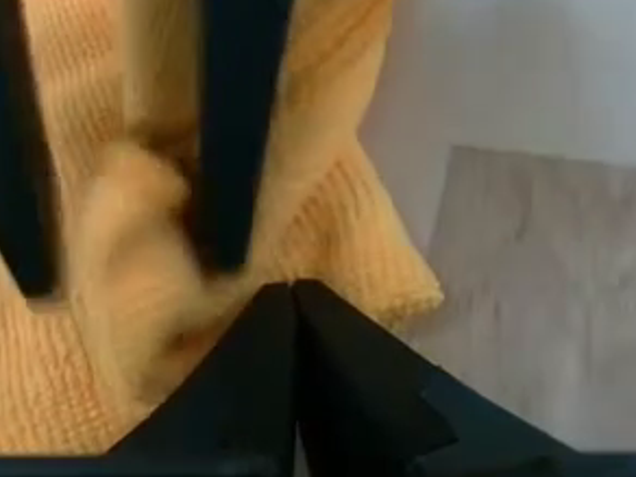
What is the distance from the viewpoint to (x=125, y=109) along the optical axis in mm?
127

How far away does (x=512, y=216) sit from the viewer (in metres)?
0.114

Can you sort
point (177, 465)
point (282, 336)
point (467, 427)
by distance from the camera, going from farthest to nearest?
point (282, 336)
point (467, 427)
point (177, 465)

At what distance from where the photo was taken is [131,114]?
0.404 ft

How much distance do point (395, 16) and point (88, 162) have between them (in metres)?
0.064

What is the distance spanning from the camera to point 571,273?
10.9cm

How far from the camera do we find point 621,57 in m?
0.122

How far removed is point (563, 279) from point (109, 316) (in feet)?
0.223

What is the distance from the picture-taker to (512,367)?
4.12 inches

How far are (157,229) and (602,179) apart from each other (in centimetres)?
7.0

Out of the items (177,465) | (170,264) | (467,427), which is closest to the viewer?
(177,465)

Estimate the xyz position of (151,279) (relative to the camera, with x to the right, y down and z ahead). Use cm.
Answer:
(-2.6, 0.6, 10.8)

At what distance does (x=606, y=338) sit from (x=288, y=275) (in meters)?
0.046

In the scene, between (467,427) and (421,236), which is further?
(421,236)

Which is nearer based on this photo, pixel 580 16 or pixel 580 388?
pixel 580 388

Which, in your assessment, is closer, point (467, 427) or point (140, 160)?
point (467, 427)

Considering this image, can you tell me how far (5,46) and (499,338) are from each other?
0.257 feet

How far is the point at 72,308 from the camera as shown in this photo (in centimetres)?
11.8

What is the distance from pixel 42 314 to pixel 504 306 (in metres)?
0.077

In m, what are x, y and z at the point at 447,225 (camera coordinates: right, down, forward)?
(0.020, -0.002, 0.114)

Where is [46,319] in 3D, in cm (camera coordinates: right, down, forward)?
(-4.8, 1.4, 12.0)

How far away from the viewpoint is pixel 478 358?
106mm

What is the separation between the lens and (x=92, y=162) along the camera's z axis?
125 mm
